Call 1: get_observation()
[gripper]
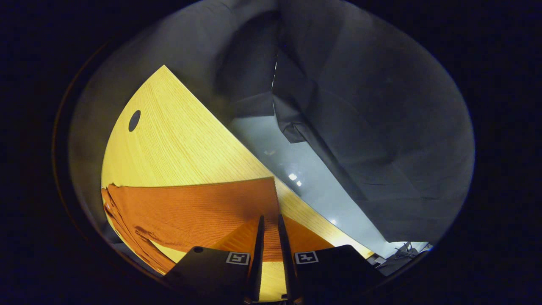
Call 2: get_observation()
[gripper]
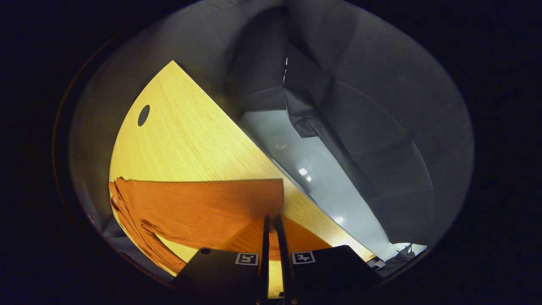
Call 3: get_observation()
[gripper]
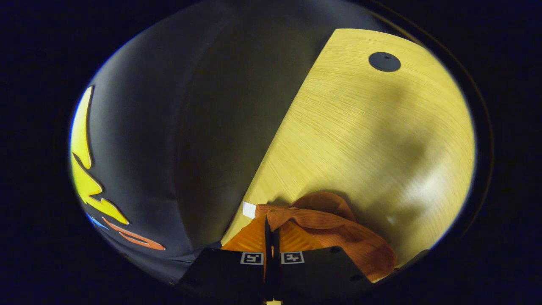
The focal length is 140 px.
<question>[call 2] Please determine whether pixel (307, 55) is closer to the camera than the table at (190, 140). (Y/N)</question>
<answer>N</answer>
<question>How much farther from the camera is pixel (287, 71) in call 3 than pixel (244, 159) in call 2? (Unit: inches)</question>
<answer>3 inches</answer>
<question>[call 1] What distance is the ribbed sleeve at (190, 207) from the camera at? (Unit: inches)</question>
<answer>5 inches</answer>
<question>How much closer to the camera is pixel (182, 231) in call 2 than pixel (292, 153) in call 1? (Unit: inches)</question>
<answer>29 inches</answer>
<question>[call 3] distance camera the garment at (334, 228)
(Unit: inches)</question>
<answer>5 inches</answer>
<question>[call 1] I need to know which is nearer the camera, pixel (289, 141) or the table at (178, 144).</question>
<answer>the table at (178, 144)</answer>
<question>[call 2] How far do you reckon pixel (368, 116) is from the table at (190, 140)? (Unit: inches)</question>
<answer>19 inches</answer>
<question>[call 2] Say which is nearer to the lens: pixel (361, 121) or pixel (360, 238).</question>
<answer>pixel (361, 121)</answer>
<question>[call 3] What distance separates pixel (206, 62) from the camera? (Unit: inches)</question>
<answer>5 inches</answer>
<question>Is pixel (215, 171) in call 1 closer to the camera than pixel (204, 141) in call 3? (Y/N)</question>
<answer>Y</answer>
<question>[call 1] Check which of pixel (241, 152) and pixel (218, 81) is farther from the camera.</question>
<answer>pixel (218, 81)</answer>
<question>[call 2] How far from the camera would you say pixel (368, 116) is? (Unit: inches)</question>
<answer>14 inches</answer>
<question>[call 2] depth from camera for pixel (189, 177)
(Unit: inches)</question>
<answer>6 inches</answer>
